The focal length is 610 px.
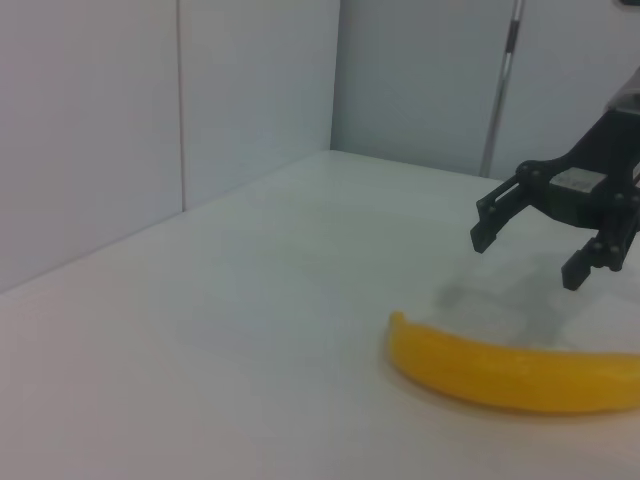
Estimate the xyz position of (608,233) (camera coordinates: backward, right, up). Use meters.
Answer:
(-0.407, 0.195, 0.006)

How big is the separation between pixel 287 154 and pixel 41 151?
40.4 cm

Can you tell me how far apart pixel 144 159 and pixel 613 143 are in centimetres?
39.3

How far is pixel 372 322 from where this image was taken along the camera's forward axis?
1.513ft

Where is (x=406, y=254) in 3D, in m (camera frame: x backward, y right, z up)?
(-0.582, 0.089, -0.011)

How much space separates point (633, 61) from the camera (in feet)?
2.527

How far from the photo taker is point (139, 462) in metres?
0.317

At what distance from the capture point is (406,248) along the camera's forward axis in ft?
1.959

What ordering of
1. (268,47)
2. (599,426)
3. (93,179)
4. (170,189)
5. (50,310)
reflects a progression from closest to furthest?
(599,426), (50,310), (93,179), (170,189), (268,47)

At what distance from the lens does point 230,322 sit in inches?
17.67

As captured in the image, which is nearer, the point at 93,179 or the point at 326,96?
the point at 93,179

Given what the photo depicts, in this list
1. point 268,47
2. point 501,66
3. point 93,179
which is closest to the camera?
point 93,179

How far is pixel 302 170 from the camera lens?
2.697ft

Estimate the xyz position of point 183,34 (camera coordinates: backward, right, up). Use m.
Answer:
(-0.578, -0.122, 0.196)

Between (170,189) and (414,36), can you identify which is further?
(414,36)

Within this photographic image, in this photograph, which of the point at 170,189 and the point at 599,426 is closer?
the point at 599,426

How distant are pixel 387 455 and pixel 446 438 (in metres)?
0.039

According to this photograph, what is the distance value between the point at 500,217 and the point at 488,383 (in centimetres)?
14.2

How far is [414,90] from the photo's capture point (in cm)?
88.6

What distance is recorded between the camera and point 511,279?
1.795 ft

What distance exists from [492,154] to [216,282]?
52.5 cm

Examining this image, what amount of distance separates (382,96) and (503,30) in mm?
187

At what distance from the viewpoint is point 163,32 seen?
0.553 m
